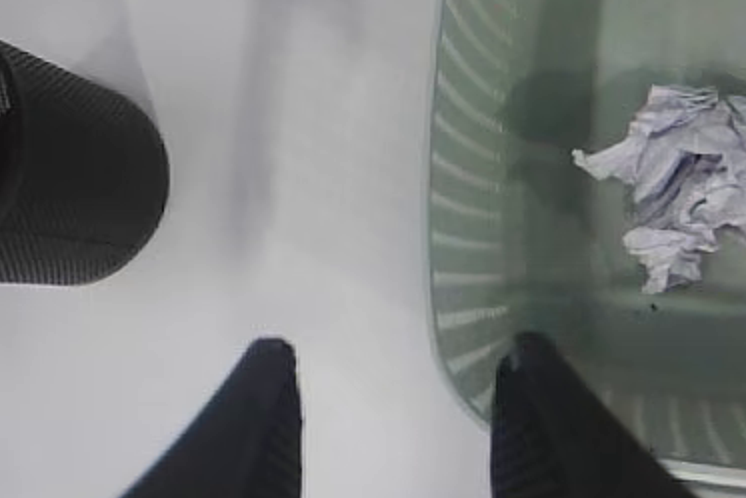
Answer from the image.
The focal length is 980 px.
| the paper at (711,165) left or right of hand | right |
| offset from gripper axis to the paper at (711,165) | 10.1 cm to the right and 5.3 cm down |
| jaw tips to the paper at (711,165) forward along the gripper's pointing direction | 17.0 cm |
